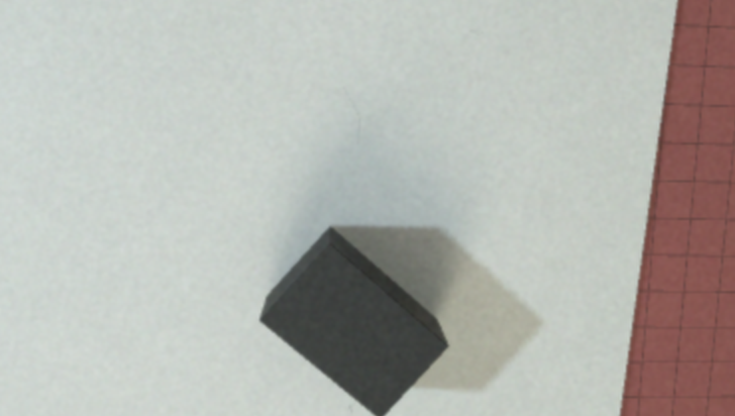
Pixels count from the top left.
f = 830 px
Question: Not the pixel distance, the real one: how far is the block at (353, 323) from the spot at (666, 135)? Use m.
Answer: around 0.118 metres

Question: What's the depth to the block at (353, 323)? Use m.
Answer: around 0.236 metres

Question: Work out how far the spot at (335, 321) is from the spot at (28, 218). Use m.
Answer: around 0.098 metres

Question: Along the viewing direction, how far away is the spot at (535, 353)? Use m.
Answer: around 0.269 metres

Question: Compute the depth of the spot at (323, 177) in camera coordinates. Use m.
Answer: around 0.258 metres

Question: How far away from the viewer does the spot at (335, 321) sit? Use m.
Answer: around 0.235 metres

Question: distance from camera to the spot at (38, 288)? Use m.
Answer: around 0.260 metres

Question: Checking: how far is the spot at (280, 415) from my camera right now? Use m.
Answer: around 0.269 metres

